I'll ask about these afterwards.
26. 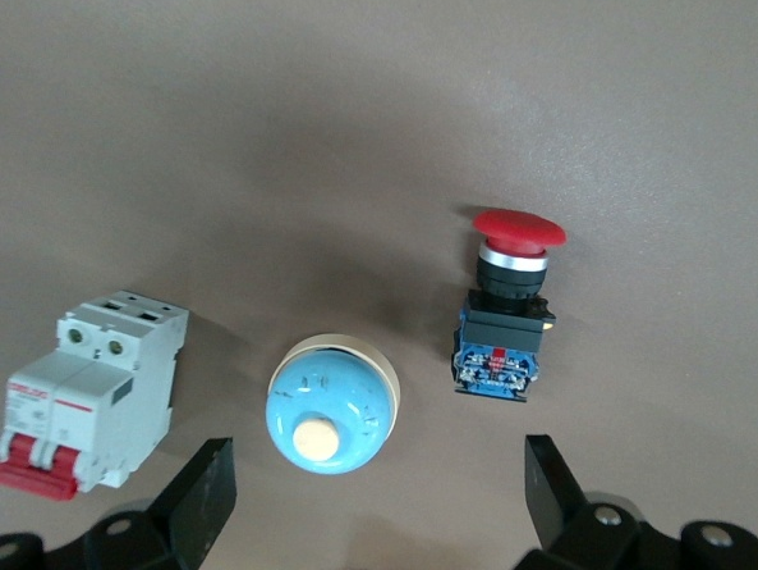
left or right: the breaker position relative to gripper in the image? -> Left.
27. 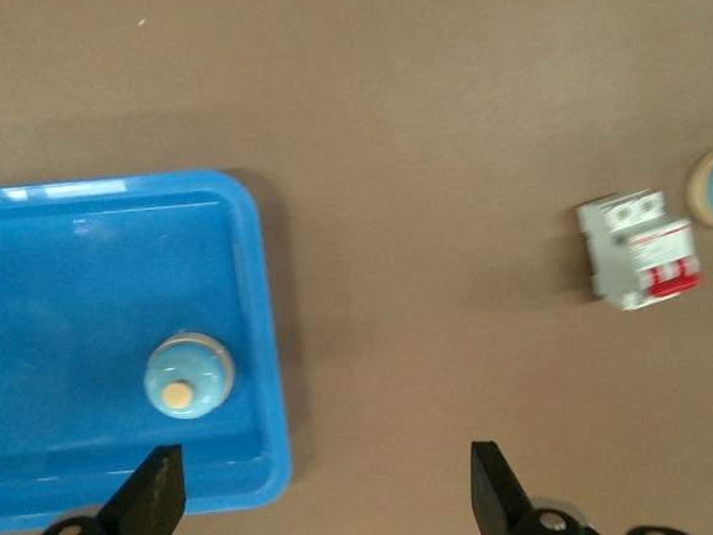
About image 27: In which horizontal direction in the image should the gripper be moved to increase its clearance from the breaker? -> Left.
